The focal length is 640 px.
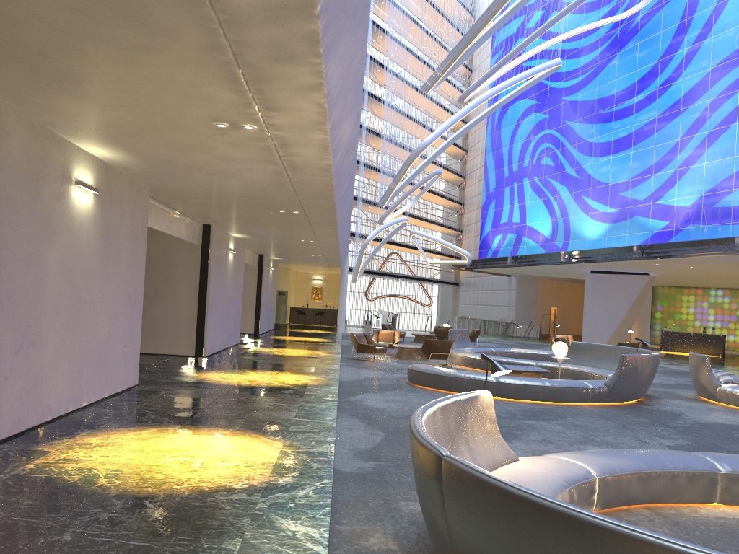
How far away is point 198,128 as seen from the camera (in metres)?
6.90

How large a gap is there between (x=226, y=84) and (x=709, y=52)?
2663cm

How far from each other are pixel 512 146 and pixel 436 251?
18334mm

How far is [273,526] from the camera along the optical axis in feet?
15.4

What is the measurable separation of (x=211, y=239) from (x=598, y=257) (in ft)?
66.9

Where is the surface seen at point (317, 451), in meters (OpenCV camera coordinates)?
(-0.58, 1.70, 7.09)

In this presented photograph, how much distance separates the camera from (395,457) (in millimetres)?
6993

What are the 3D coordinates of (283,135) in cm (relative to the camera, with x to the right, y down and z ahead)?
(-94, -179, 700)

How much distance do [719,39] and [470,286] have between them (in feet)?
113

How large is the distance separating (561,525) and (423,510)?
1.28m

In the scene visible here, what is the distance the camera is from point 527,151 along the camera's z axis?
38.0m

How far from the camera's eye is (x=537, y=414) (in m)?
10.5

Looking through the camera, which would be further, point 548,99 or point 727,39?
point 548,99

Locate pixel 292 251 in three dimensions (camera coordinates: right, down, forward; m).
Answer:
(-2.97, -1.84, 24.74)

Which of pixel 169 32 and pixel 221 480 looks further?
pixel 221 480

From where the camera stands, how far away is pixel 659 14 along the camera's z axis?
28.6 meters

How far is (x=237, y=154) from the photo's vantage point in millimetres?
8113

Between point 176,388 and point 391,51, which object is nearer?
point 176,388

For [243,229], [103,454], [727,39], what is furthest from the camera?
[727,39]

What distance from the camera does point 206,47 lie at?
461cm

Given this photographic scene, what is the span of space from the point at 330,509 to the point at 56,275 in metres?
4.77

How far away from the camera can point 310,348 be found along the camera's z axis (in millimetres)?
21750

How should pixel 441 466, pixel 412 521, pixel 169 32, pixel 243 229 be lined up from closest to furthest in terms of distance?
pixel 441 466 → pixel 169 32 → pixel 412 521 → pixel 243 229
